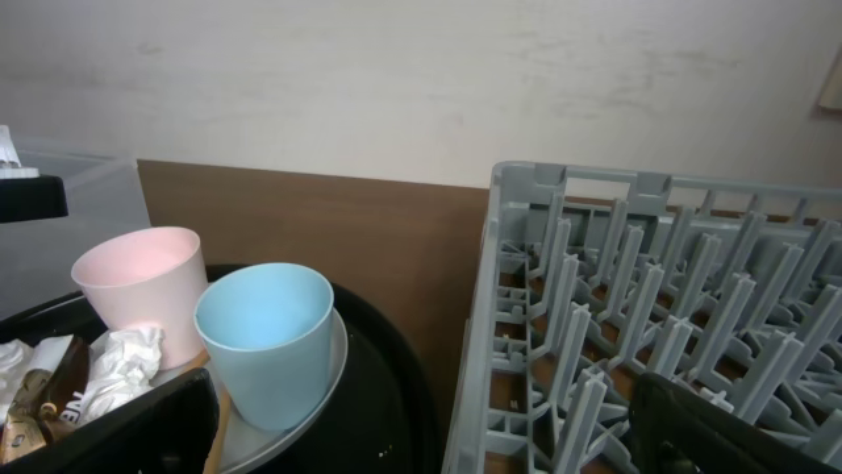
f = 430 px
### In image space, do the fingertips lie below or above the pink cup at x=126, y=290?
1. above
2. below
2

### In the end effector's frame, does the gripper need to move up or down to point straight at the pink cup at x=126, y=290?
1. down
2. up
1

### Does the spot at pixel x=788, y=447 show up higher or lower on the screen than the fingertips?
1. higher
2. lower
2

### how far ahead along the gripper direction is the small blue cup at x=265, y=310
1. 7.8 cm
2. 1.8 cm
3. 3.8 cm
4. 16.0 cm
4

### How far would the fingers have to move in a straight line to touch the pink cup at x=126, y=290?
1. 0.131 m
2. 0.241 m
2

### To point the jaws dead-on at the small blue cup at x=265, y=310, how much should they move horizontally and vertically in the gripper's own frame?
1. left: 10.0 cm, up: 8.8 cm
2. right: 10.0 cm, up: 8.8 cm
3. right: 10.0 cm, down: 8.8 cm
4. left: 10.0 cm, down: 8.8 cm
4

